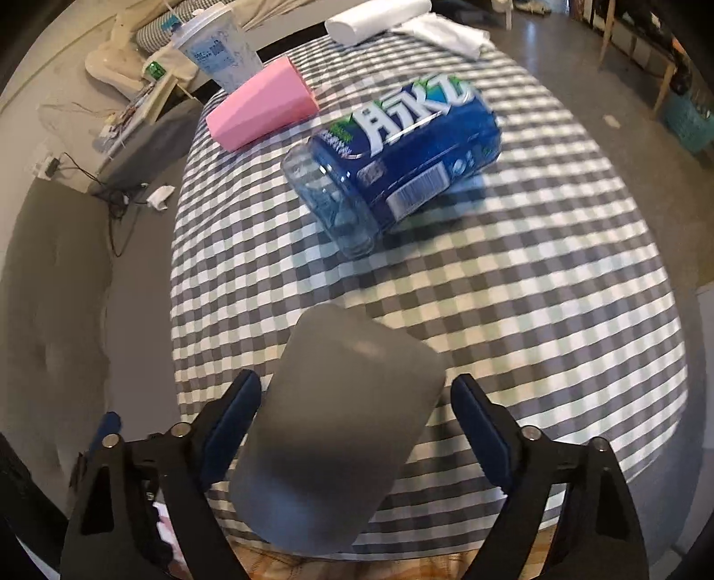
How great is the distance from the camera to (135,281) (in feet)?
1.852

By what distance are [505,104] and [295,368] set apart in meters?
0.247

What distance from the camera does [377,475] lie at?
0.316 feet

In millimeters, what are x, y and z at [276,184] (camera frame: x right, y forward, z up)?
(-64, 200, 93)

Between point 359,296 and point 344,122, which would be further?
point 359,296

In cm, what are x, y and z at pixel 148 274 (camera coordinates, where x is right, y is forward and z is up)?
(-52.7, 54.8, 6.6)

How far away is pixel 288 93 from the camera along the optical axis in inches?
6.95

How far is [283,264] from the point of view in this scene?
0.180 metres

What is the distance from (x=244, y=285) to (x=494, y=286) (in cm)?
16.3

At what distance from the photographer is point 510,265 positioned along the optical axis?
0.138m

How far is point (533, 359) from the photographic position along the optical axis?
4.86 inches

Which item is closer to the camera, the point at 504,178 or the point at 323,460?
the point at 323,460

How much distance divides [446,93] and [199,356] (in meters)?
0.236

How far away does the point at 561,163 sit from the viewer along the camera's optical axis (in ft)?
0.452

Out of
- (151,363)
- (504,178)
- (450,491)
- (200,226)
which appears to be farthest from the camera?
(151,363)

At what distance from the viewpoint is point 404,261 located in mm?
157

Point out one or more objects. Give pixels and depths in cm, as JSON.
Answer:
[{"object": "worktop", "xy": [513, 290], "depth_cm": 13.5}]

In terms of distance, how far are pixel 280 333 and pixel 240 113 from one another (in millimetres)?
191
